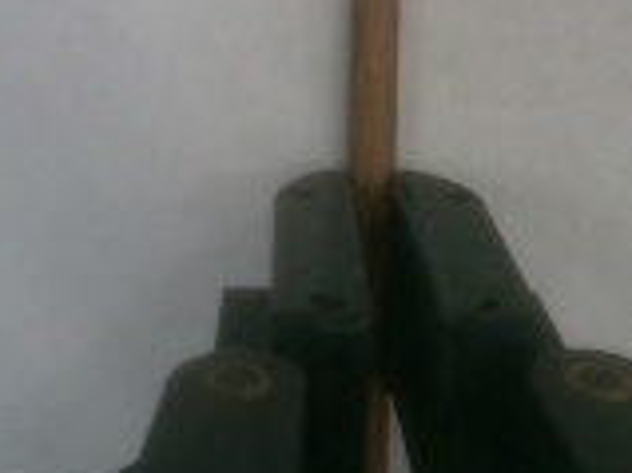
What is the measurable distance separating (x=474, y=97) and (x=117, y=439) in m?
0.064

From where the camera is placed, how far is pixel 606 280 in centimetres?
11.1

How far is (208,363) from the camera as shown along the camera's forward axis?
0.070m

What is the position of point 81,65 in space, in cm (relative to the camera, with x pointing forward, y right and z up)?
(10.6, -2.9, 2.1)

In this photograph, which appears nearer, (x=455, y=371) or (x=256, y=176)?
(x=455, y=371)

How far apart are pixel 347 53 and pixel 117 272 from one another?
0.040 meters

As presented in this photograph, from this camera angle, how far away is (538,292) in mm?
112

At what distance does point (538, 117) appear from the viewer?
0.352ft

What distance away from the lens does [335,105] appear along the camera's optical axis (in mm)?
107

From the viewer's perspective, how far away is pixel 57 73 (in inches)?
4.17

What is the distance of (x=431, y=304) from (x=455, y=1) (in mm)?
46

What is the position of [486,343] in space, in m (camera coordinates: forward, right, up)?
(0.070, 0.014, -0.008)

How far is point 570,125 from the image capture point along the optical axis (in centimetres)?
10.8

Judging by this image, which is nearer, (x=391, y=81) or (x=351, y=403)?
(x=351, y=403)

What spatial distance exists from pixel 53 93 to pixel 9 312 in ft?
0.095

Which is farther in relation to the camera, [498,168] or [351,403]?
[498,168]

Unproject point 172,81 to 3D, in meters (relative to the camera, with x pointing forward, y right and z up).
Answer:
(0.106, -0.018, 0.019)

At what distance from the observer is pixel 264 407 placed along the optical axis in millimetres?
65

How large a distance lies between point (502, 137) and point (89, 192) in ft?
0.172

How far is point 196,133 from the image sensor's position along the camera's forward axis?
0.107m
